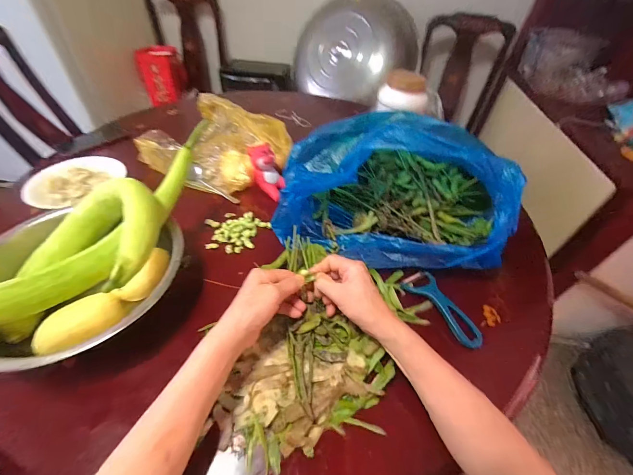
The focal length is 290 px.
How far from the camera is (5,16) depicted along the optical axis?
1.340 meters

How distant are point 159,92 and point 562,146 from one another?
1.811 meters

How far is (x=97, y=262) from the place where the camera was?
428 millimetres

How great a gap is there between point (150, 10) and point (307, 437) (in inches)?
86.59

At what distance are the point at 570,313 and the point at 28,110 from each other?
205.0 cm

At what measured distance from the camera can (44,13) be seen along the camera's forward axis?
3.664 feet

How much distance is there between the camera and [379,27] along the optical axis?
1331 millimetres

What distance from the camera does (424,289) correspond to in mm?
483

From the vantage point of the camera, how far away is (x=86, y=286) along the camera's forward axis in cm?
42.3

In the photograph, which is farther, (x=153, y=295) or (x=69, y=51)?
(x=69, y=51)

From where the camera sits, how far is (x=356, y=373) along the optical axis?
1.221 ft

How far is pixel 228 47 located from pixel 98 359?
180.0 centimetres

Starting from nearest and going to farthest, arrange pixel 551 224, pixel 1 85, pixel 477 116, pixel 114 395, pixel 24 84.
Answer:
pixel 114 395 → pixel 1 85 → pixel 24 84 → pixel 551 224 → pixel 477 116

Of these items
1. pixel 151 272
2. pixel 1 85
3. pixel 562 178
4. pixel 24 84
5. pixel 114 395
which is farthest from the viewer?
pixel 562 178

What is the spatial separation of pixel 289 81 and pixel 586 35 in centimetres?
140.2

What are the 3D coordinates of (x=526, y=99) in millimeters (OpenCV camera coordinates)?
(923, -607, 1256)

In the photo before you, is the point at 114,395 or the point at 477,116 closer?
the point at 114,395

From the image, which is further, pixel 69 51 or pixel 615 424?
pixel 69 51

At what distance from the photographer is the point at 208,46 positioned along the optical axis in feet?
5.434

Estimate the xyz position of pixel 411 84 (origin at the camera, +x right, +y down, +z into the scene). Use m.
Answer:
(0.265, -0.429, 0.802)

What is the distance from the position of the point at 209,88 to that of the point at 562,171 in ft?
6.341

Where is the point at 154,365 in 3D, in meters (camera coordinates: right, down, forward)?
(-0.225, 0.177, 0.398)

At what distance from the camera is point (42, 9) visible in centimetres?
110.4
